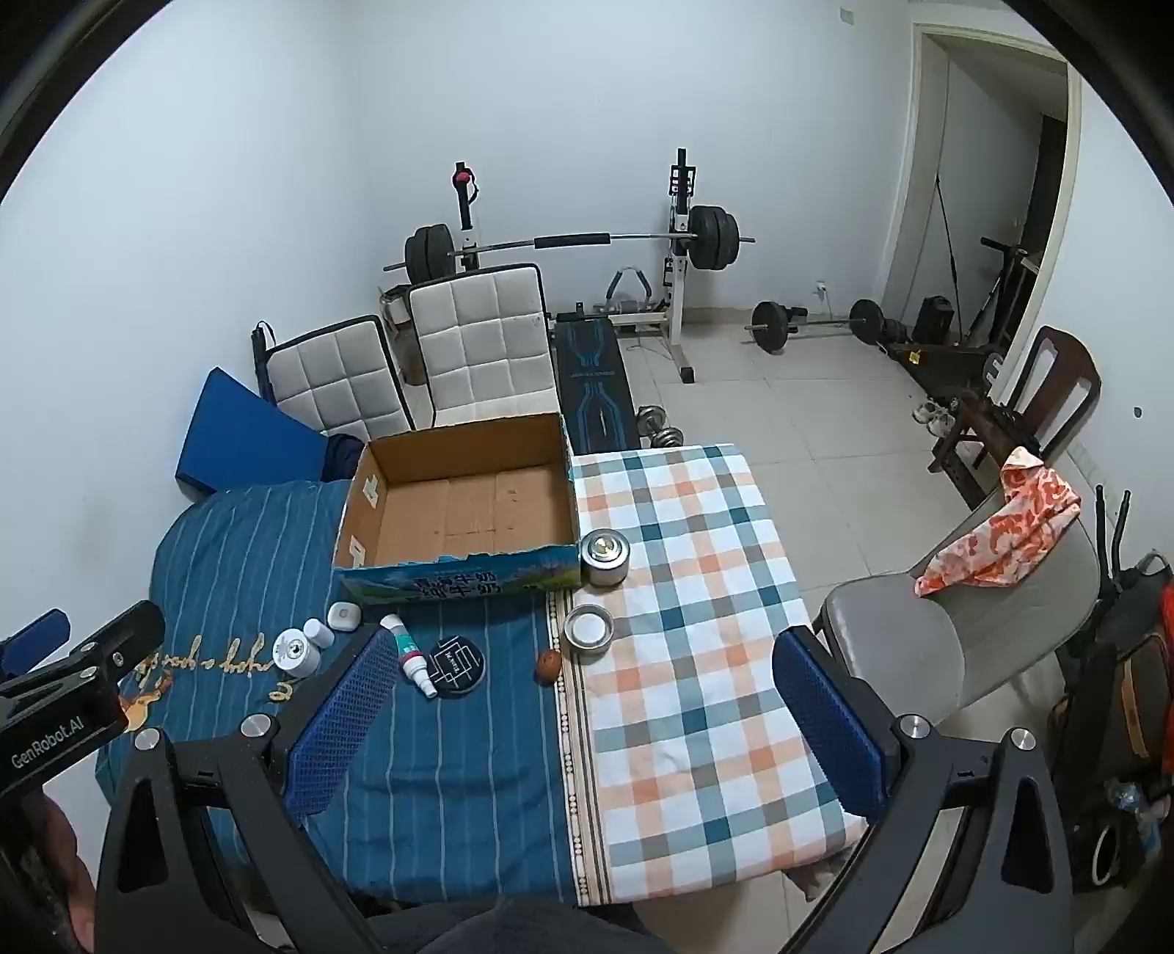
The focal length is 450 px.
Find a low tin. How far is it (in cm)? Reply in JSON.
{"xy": [589, 628], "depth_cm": 57.4}
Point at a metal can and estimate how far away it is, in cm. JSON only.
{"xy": [604, 558], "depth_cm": 60.9}
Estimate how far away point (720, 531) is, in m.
0.68
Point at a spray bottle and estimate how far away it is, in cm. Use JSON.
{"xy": [413, 655], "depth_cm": 54.6}
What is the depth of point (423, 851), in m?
0.39
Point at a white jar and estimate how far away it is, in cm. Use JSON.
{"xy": [296, 652], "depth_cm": 53.4}
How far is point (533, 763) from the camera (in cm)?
47.1
